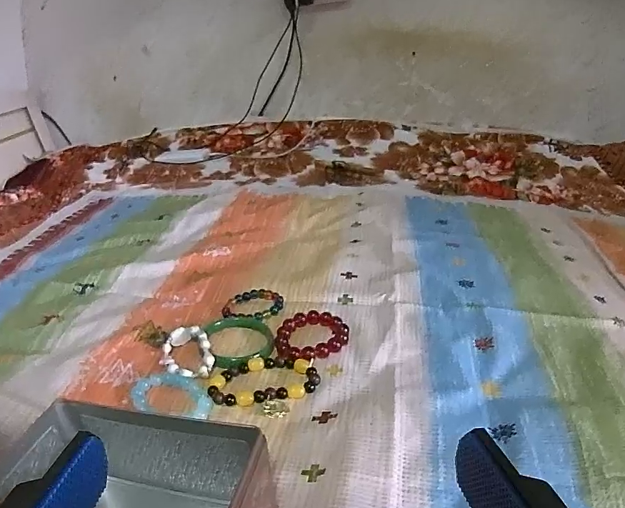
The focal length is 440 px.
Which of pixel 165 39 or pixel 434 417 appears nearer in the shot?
pixel 434 417

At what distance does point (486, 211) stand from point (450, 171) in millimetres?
221

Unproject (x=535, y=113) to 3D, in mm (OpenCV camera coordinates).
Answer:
(614, -406, 1068)

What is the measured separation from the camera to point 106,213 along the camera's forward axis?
2.672 ft

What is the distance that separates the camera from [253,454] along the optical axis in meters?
0.19

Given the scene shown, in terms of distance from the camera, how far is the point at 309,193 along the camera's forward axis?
84.0 cm

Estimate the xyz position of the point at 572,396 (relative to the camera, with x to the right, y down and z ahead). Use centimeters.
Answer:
(22.8, 11.4, 31.7)

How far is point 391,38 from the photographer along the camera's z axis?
1.05 meters

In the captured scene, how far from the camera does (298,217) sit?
2.354 ft

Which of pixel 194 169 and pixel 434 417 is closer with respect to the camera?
pixel 434 417

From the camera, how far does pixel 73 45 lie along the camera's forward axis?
45.31 inches

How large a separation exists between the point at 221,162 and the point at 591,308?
34.14 inches

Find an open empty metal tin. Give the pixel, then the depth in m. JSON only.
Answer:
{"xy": [154, 497], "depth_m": 0.235}

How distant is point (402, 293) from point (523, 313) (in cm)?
13.9

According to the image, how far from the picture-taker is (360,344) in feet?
1.31

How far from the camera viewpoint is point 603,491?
8.72 inches

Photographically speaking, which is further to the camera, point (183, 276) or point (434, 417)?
point (183, 276)

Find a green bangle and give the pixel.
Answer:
(237,346)

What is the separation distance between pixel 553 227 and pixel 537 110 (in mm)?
542
